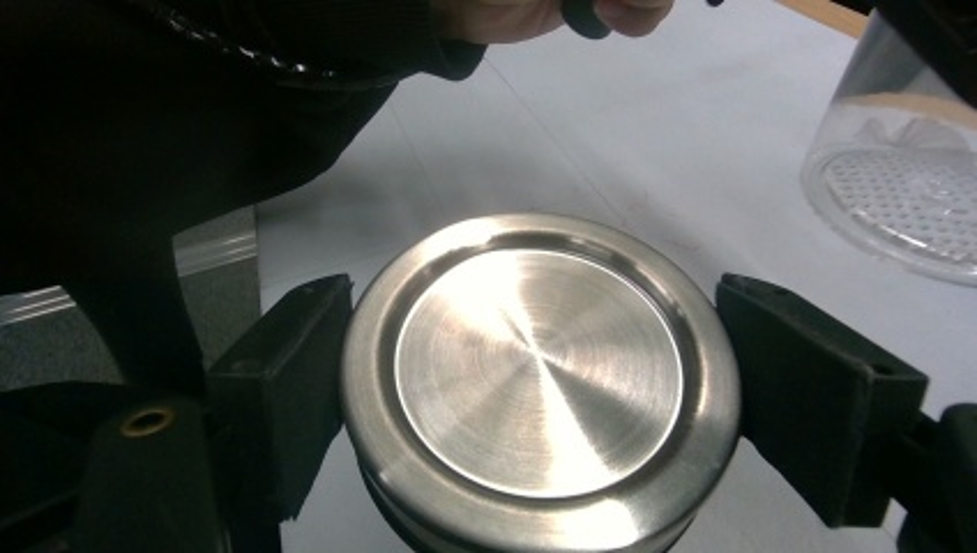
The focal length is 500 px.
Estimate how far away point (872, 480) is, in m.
0.07
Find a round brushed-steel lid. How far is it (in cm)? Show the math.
Pixel: (540, 385)
Edges: (344, 382), (736, 382)
Apparent size = 736 − 344 = 392 px
True size ≈ 6.1 cm
Depth = focal length × true size / apparent size = 500 × 6.1 / 392 = 7.8 cm
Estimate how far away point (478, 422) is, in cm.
7.5
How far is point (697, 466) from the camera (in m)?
0.07
